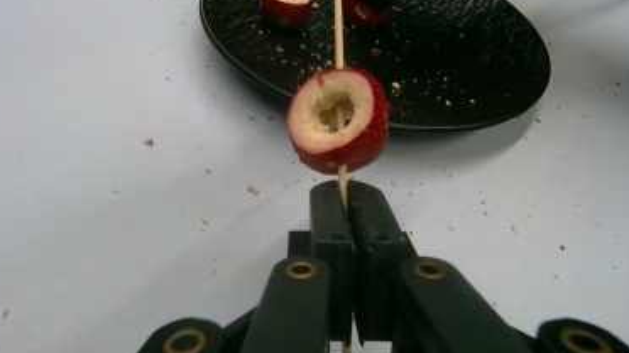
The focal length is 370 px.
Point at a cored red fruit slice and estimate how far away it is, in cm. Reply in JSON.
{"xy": [345, 88], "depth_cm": 8.9}
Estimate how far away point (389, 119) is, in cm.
16.6
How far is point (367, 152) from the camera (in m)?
0.089
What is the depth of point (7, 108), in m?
0.170
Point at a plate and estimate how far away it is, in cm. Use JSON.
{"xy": [455, 56], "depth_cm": 22.6}
